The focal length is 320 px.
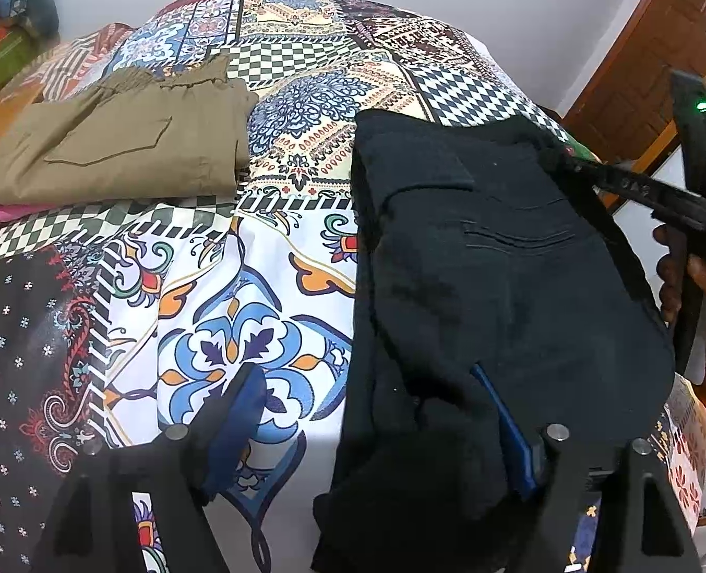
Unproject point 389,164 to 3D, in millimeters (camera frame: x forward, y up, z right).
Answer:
(153, 62, 18)

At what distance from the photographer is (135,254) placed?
0.532ft

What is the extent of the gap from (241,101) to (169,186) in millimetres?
116

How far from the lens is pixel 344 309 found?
0.495ft

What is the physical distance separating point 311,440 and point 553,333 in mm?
126

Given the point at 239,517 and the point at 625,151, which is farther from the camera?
the point at 625,151

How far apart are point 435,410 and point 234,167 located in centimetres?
19.0

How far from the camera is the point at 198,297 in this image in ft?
0.49

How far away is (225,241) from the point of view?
7.41 inches

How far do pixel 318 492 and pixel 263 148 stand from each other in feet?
0.73

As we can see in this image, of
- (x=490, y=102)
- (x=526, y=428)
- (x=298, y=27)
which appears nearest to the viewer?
(x=526, y=428)

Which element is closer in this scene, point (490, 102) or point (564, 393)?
point (564, 393)

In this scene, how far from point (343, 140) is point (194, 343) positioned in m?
0.17

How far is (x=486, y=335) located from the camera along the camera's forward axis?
0.12 m

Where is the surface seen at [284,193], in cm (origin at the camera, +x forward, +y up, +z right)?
(19.2, 5.8, -4.3)

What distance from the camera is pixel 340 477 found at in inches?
3.99

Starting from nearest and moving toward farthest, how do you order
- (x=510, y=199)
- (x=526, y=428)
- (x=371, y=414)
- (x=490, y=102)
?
(x=526, y=428)
(x=371, y=414)
(x=510, y=199)
(x=490, y=102)

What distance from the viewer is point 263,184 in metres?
0.19

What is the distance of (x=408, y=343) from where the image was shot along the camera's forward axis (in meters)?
0.12

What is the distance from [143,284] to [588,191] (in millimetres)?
323

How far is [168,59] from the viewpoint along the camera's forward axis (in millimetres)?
299

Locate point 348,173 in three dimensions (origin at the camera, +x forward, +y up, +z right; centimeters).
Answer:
(21.1, 7.8, -0.3)

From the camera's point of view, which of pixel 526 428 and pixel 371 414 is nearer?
pixel 526 428
